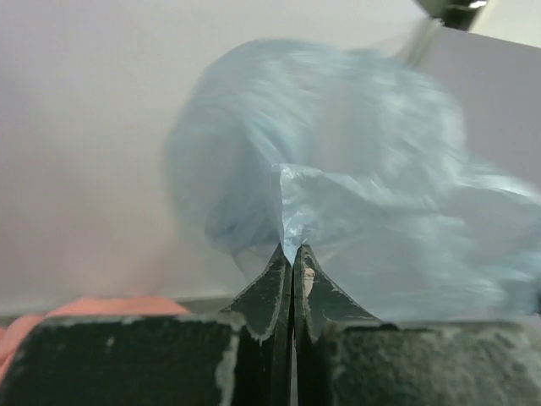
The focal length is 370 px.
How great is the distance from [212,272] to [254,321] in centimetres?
97.4

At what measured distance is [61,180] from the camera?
0.69m

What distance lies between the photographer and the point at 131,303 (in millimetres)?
862

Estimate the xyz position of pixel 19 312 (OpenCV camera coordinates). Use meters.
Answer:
(-0.489, 0.214, 0.746)

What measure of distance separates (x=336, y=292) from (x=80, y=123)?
68.0 cm

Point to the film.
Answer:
(374, 211)

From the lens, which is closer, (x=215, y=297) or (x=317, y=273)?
(x=317, y=273)

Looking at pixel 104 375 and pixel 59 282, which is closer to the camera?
pixel 104 375

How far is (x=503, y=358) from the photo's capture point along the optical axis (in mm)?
29

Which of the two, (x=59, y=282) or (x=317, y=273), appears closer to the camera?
(x=317, y=273)

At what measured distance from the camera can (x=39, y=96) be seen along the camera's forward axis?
1.978ft

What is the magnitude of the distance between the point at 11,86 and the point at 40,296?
42.2 cm

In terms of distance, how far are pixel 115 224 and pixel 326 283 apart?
2.522ft

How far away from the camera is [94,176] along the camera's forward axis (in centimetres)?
71.4

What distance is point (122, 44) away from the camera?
0.62m

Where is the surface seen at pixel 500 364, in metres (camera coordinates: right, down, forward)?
(0.019, 0.014, 0.029)

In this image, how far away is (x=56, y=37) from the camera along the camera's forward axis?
0.57 meters

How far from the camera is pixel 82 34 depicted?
0.59 meters
